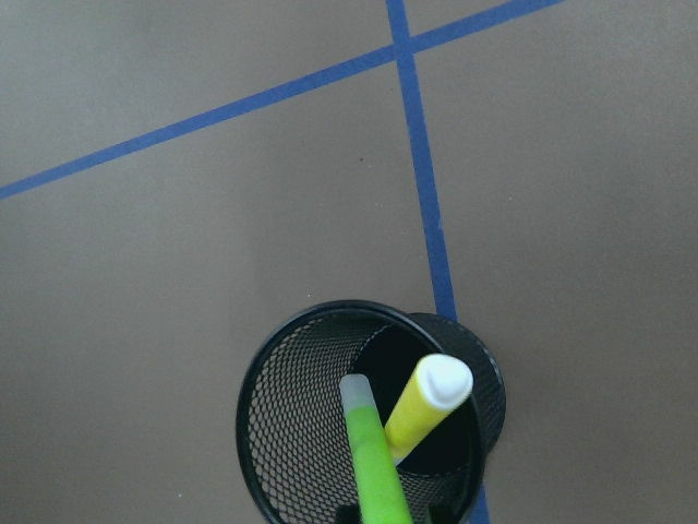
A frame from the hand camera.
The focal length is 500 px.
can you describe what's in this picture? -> a black mesh cup sits on a plain grey-brown surface, with a yellow marker-like object with a white end inside it and a green one with a grey end over its opening. blue lines that look like tape cross near the top of the view.
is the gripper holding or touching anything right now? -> it looks like it's holding the green marker-like object at the bottom edge.
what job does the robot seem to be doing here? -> moving markers in or out of a cup
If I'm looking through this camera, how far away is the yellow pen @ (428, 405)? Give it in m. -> 0.134
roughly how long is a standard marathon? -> about 42 km
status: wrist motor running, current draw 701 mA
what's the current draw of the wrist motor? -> 701 mA
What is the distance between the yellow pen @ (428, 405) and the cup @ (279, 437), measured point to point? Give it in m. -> 0.098
